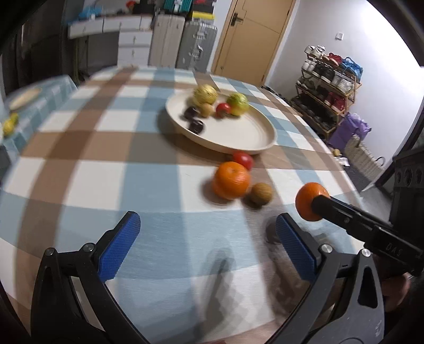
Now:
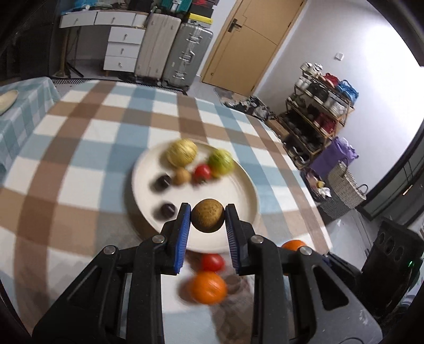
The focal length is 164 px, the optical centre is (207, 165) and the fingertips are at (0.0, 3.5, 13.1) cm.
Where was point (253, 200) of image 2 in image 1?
[270, 130]
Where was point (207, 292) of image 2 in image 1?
[233, 175]
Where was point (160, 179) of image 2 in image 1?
[189, 109]
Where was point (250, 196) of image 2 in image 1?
[267, 129]
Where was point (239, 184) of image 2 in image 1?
[255, 121]
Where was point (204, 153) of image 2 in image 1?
[223, 98]
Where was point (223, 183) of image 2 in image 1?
[241, 120]
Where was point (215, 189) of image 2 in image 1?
[235, 123]
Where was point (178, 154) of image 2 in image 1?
[202, 94]
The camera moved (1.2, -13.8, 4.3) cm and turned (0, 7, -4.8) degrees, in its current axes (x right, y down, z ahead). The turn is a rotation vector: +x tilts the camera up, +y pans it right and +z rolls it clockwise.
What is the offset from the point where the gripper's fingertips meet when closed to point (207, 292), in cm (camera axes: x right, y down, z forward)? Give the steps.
Same point in image 1: (233, 175)
Lens distortion: too large to triangulate
Depth by eye ≈ 15.2 cm
Right of the camera ≈ -0.1 cm
Down from the camera ≈ 15.1 cm
Offset = (right, down, depth) − fingertips = (-0.1, 15.1, 15.2) − (0.0, 3.5, 13.1) = (-0.1, 11.6, 2.1) cm
Is that point where the fingertips would close? no
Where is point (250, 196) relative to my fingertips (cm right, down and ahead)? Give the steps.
Same point in image 1: (267, 129)
Lens distortion: too large to triangulate
Depth by eye ≈ 31.7 cm
Right of the camera ≈ 8.6 cm
Down from the camera ≈ 6.2 cm
Offset = (right, down, depth) − fingertips = (8.6, 6.2, 31.7) − (0.0, 3.5, 13.1) = (8.6, 2.7, 18.6) cm
Is that point where the fingertips would close? no
